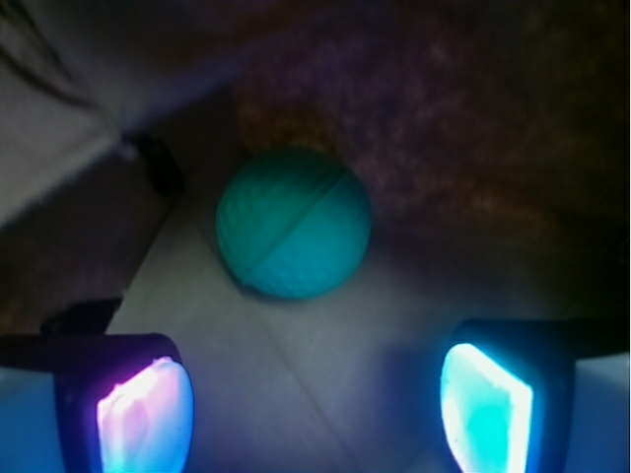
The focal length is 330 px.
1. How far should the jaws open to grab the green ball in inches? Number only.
1.6
